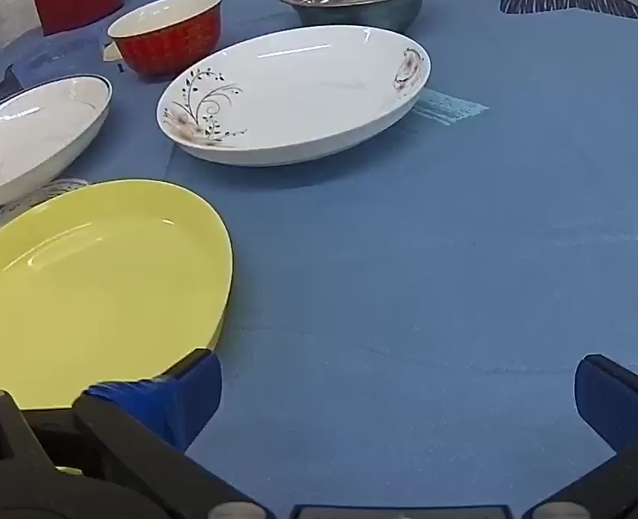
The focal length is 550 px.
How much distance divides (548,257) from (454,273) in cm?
4.3

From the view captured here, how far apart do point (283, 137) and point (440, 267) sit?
15.1cm

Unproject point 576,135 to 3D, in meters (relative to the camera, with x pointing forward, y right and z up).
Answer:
(0.296, 0.151, 0.073)

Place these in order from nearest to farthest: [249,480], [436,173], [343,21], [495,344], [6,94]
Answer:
1. [249,480]
2. [495,344]
3. [436,173]
4. [343,21]
5. [6,94]

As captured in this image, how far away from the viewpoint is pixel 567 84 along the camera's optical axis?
34.3 centimetres

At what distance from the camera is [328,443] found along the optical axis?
18.7cm

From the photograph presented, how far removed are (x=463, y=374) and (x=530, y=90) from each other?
23.3 centimetres

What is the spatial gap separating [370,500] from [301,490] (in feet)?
0.078

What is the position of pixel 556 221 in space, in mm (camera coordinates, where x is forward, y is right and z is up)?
(246, 112, 17)

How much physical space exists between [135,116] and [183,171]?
11.2 cm

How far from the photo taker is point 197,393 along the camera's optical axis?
0.123 metres

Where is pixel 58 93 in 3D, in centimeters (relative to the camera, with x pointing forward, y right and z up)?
(43.2, -23.4, 13.8)

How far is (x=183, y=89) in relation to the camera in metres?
0.370

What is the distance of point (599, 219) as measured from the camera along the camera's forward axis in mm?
242

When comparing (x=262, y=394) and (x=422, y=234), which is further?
(x=422, y=234)

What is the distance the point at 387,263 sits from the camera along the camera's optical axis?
24.6 cm

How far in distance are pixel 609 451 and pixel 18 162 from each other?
1.397 feet

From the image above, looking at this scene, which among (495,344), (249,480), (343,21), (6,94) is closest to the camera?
(249,480)

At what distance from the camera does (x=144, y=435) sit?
0.078 meters

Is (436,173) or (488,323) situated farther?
(436,173)

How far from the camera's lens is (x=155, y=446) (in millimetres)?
75

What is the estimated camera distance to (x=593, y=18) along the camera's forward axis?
43.4cm

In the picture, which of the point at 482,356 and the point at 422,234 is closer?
the point at 482,356
